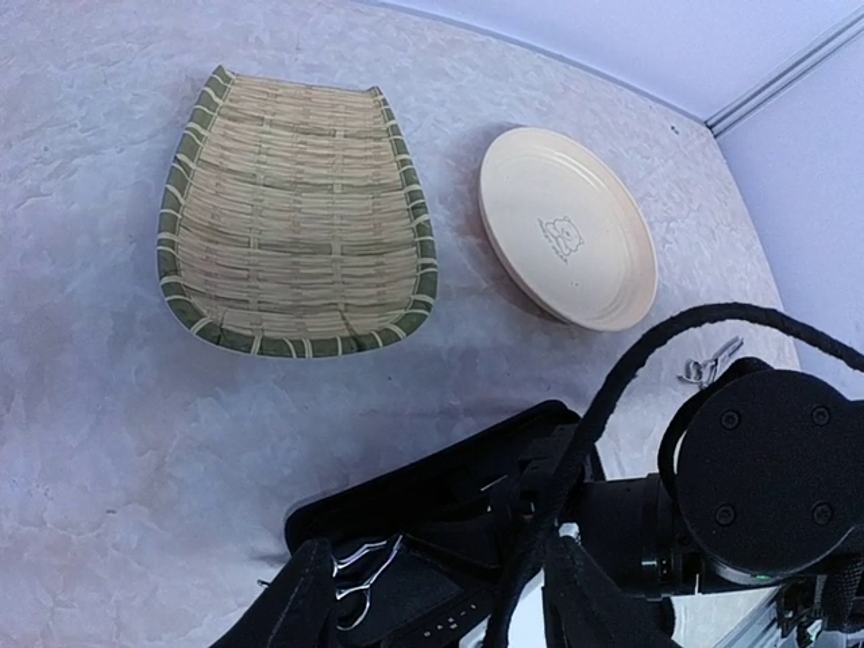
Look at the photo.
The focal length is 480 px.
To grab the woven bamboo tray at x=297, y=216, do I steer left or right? Left.
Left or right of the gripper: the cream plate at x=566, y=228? Right.
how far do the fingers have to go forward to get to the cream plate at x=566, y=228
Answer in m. 0.347m.
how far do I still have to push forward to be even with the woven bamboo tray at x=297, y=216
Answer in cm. 23.7cm.
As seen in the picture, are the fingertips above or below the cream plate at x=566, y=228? Below.
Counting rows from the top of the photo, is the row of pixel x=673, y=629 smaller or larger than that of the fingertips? Larger.
